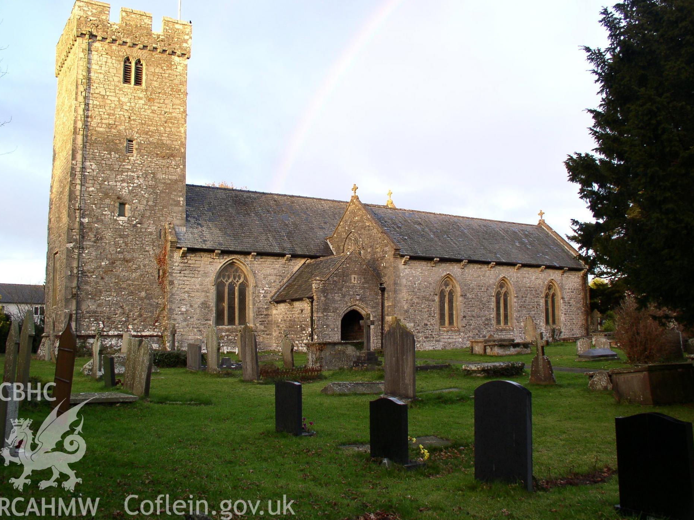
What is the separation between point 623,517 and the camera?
5204 mm

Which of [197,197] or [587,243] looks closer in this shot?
[587,243]

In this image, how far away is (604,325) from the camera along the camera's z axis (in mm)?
38457

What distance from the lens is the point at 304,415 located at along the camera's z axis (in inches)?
422

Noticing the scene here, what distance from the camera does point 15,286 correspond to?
7348 cm

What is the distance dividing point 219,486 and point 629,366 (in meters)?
15.0

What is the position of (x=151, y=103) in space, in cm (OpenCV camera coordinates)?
(-911, -730, 2701)

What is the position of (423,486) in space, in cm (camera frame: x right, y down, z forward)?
(84, 251, 645)

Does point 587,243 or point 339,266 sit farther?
point 339,266

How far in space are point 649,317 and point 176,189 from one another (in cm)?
2011

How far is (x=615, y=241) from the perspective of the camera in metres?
11.0

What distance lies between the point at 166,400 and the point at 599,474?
839 centimetres

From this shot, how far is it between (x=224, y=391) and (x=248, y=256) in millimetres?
13862

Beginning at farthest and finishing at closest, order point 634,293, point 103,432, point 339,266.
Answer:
1. point 339,266
2. point 634,293
3. point 103,432

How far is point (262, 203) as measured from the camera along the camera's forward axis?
31044mm

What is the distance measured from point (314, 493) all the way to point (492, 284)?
1024 inches

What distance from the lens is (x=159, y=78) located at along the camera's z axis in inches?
1072

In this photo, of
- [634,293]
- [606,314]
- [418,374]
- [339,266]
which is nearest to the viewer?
[634,293]

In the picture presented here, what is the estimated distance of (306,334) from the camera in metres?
25.0

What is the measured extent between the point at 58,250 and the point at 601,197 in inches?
925

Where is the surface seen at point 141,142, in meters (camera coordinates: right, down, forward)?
(-9.41, -5.39, 26.59)

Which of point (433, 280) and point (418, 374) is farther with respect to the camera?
point (433, 280)

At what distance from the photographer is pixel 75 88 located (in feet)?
84.0
